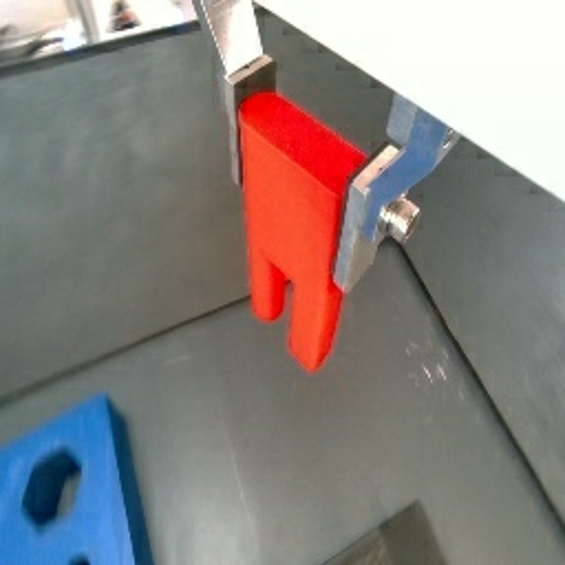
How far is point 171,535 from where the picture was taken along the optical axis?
29.3 cm

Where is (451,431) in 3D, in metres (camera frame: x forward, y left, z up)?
(0.335, -0.171, -0.108)

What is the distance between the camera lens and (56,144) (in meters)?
0.311

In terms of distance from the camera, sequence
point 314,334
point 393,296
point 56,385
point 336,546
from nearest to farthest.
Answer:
point 314,334 < point 336,546 < point 56,385 < point 393,296

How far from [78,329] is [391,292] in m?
0.339

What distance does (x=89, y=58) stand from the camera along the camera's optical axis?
30.9 centimetres

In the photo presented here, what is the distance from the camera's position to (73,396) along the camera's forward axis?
0.342 m

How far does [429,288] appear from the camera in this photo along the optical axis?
1.289 ft

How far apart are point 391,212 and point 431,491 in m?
0.279

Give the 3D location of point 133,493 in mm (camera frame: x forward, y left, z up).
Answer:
(287, 119, -131)

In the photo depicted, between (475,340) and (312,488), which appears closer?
(312,488)

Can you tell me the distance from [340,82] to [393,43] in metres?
0.333

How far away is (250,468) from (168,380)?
0.107 m

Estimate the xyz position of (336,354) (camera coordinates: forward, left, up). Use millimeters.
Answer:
(368, -64, -55)

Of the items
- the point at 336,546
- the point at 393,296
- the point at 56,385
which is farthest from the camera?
the point at 393,296

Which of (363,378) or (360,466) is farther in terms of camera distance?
(363,378)

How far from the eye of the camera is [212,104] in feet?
1.131

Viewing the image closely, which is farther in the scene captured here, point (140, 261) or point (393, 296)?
point (393, 296)

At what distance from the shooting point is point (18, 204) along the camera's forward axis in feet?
1.017

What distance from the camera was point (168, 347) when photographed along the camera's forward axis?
36.8 centimetres

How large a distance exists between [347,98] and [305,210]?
0.296m

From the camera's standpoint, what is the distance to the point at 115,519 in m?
0.252

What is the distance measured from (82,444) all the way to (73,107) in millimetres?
222
